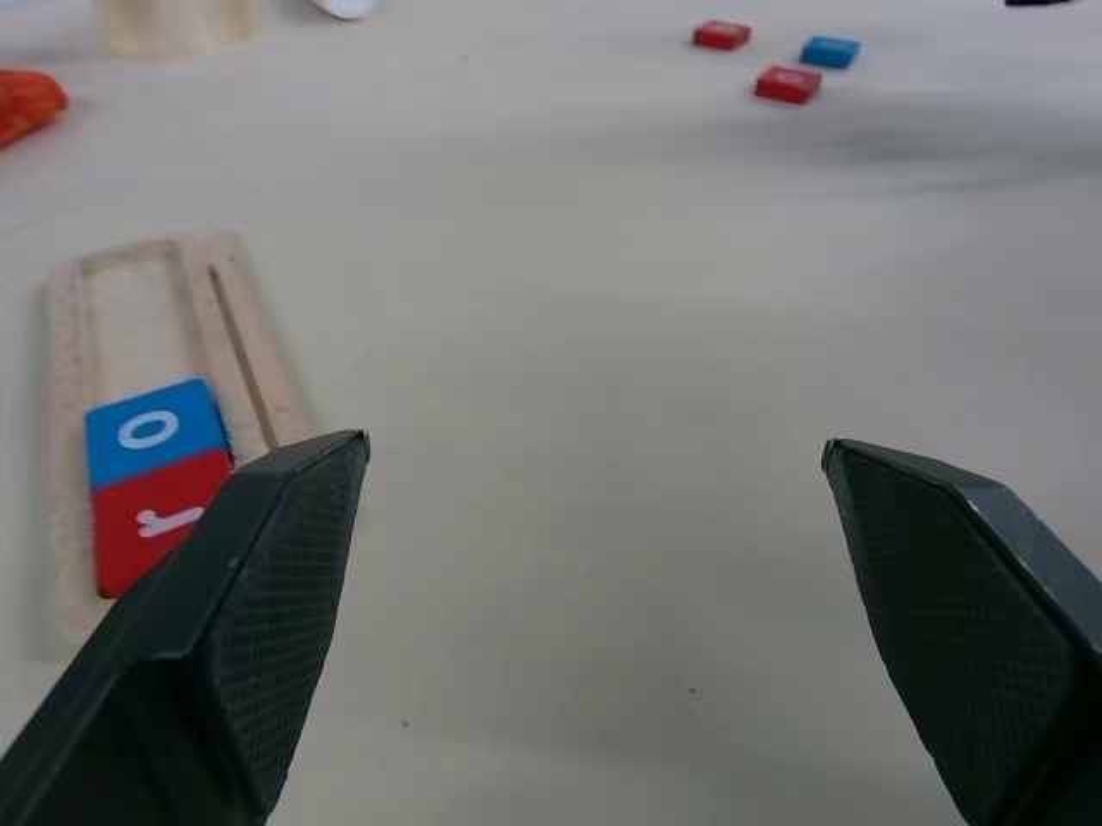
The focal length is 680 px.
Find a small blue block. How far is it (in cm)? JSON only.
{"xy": [832, 52], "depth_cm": 39.4}
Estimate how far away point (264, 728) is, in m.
0.066
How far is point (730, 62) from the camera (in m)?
0.438
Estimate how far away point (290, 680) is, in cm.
7.2
